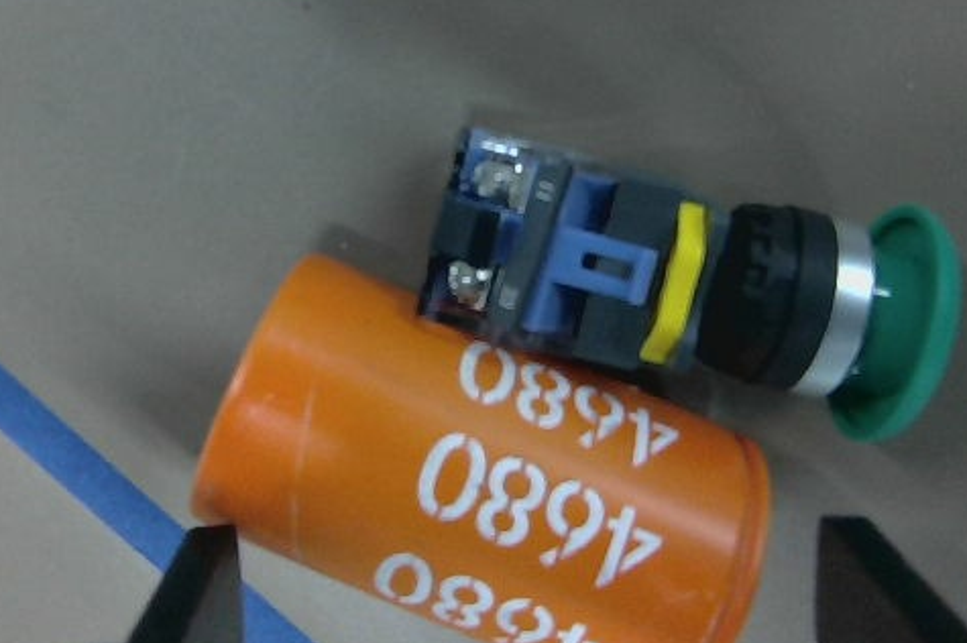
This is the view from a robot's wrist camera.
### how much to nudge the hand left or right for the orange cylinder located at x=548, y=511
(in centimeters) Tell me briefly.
Approximately 0.2 cm right.

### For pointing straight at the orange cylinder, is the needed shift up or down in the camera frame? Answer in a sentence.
It has to go up to point at the orange cylinder.

